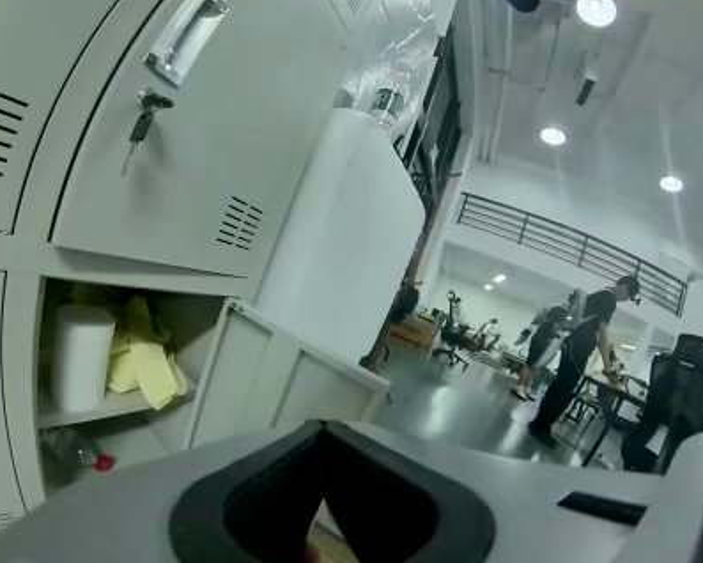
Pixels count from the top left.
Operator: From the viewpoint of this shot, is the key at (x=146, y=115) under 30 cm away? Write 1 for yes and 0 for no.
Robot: 1
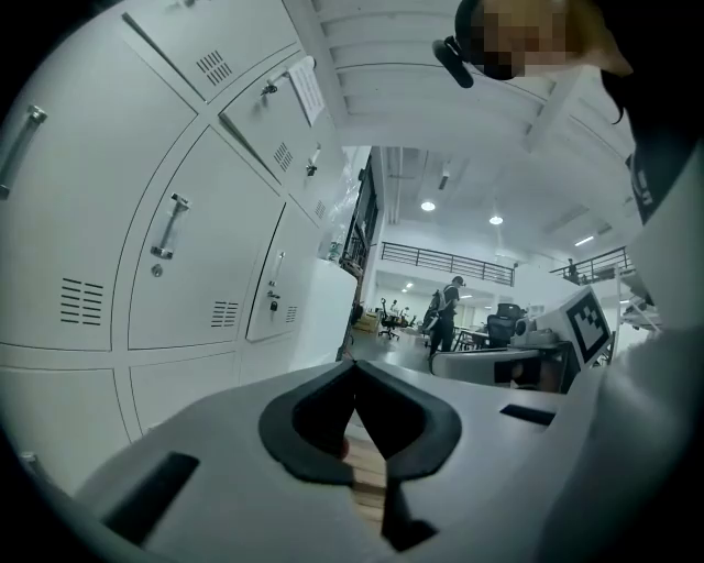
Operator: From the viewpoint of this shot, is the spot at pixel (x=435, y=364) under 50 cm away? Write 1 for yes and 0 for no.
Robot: 1
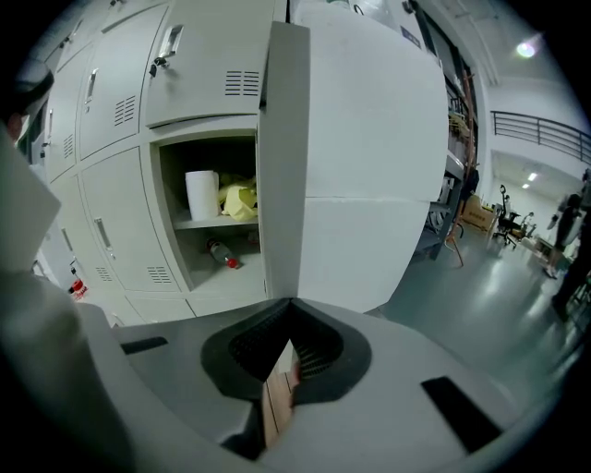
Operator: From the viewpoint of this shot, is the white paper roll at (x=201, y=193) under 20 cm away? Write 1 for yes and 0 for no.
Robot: 0
